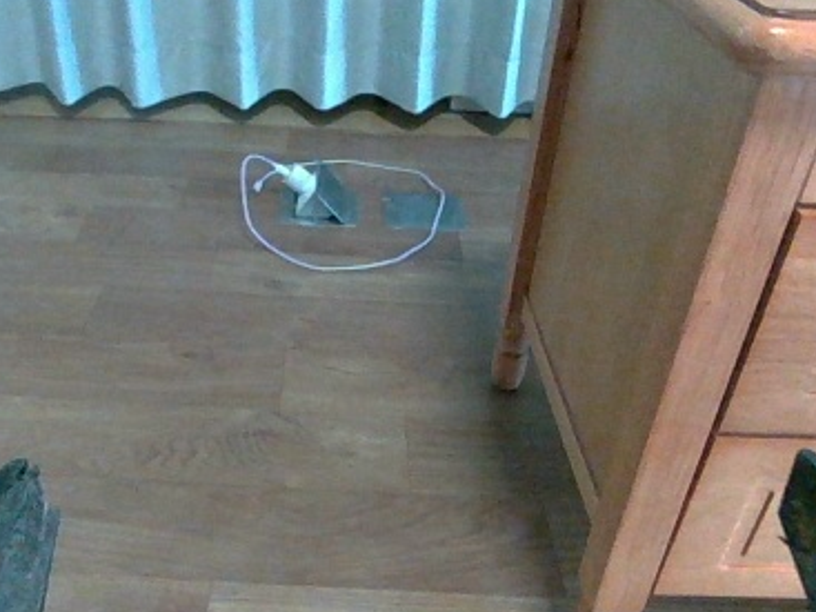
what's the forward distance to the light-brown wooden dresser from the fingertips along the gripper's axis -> Roughly 331 mm.
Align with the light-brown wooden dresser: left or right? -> Confirmed: right.
